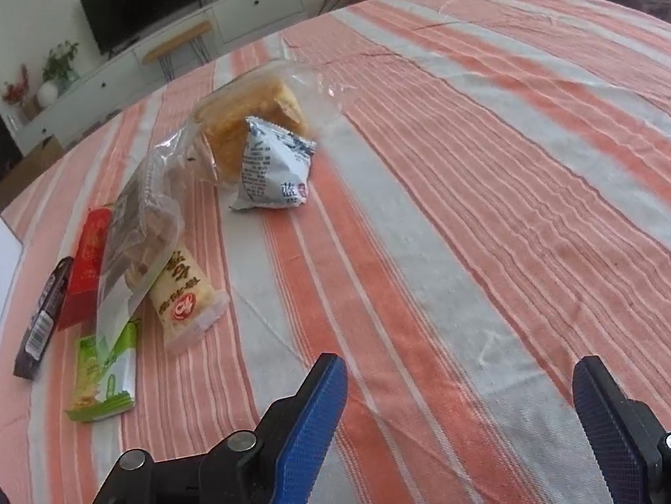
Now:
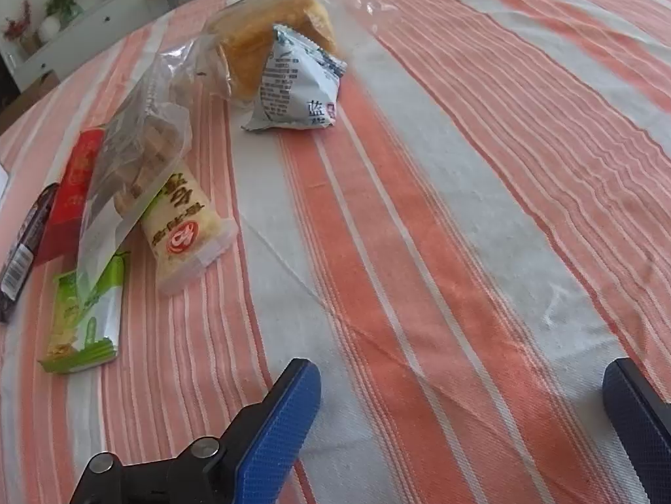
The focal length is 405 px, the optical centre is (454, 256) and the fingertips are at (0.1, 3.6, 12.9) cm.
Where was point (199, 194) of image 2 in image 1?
[195, 269]
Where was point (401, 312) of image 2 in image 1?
[361, 361]
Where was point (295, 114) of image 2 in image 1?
[272, 195]
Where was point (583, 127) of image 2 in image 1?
[523, 182]
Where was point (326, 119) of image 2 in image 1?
[298, 198]
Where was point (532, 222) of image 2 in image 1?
[470, 277]
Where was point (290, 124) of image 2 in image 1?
[268, 204]
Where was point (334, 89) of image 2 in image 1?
[305, 169]
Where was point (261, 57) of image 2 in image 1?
[240, 144]
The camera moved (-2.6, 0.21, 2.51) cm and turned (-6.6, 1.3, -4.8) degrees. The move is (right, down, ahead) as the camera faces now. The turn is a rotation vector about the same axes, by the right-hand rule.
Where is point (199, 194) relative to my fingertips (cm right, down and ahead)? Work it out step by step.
In image 1: (195, 269)
Lens distortion: too large to triangulate
Depth by eye ≈ 14.8 cm
Right of the camera ≈ -11.0 cm
Down from the camera ≈ -2.6 cm
Offset = (right, down, depth) - fingertips = (-11.0, -2.6, 14.8) - (0.1, 3.6, 12.9) = (-11.1, -6.2, 1.9) cm
Is that point where the fingertips would close? no
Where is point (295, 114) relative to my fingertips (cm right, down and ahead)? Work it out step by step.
In image 1: (272, 195)
Lens distortion: significant, but it mostly cancels in the depth
Corrected for the turn = (272, 195) rotated by (6.6, -1.3, 4.8) degrees = (264, 129)
Disparity in x = 264 - 295 = -31 px
Pixels from centre = 264 - 454 = -190 px
Depth = (focal length * move right - pixels from centre * move ahead) / disparity = (405 * (-2.6) - (-190) * 2.51) / (-31) = (-1053 - (-476.9)) / (-31) = -576.1 / (-31) = 18.6 cm
Right of the camera ≈ -8.0 cm
Down from the camera ≈ -7.2 cm
Offset = (right, down, depth) - fingertips = (-8.0, -7.2, 18.6) - (0.1, 3.6, 12.9) = (-8.1, -10.8, 5.7) cm
Is that point where the fingertips would close? no
